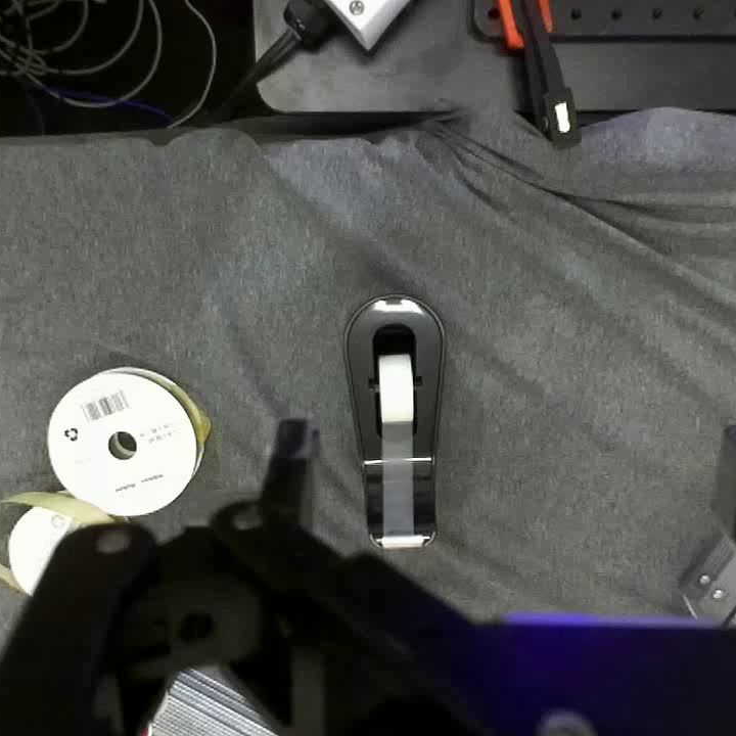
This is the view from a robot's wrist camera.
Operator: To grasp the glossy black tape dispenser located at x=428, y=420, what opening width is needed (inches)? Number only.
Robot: 2.1
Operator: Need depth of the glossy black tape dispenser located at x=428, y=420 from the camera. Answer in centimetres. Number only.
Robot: 47.2
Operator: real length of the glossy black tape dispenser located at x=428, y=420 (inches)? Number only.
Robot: 6.2
